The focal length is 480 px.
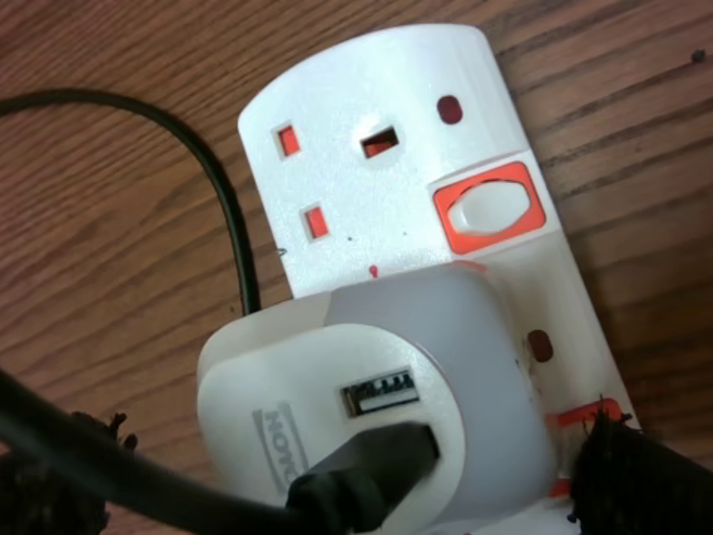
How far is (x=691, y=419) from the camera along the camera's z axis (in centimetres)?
11.3

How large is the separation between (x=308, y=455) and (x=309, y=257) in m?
0.051

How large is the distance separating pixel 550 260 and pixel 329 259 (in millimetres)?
51

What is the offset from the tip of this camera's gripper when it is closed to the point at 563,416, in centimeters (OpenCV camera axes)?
(4.5, -0.3, 0.7)

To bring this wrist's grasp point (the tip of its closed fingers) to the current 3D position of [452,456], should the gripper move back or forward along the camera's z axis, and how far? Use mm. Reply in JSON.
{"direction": "back", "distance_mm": 20}

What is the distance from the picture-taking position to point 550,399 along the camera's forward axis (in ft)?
0.335

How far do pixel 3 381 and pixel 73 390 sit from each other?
0.580ft

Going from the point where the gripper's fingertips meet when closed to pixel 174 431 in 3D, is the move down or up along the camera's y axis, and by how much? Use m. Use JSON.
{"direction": "down", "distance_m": 0.026}

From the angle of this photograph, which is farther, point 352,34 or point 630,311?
point 352,34

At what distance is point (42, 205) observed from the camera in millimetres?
196

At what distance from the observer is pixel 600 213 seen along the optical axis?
0.119m

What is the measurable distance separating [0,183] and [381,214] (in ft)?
0.610

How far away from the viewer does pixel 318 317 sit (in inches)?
3.40

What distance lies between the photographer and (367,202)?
114mm

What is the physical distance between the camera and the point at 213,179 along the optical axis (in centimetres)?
16.0

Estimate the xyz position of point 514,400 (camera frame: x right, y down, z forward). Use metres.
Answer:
(0.024, 0.020, 0.074)

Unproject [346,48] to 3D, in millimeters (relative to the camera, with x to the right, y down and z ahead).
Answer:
(-2, -53, 115)

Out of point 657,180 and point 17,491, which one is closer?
point 17,491

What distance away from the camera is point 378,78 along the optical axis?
0.112 m

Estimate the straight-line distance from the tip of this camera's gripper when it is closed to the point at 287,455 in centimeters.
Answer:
1.4

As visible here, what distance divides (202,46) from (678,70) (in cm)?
14.0

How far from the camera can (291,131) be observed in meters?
0.124

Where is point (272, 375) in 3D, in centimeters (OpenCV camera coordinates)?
(-1.5, 2.0, 8.8)

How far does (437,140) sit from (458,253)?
0.026m

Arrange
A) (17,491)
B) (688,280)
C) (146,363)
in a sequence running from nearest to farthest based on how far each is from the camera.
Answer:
1. (17,491)
2. (688,280)
3. (146,363)

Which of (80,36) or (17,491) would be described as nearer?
(17,491)

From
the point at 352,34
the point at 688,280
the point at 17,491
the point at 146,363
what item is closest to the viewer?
the point at 17,491
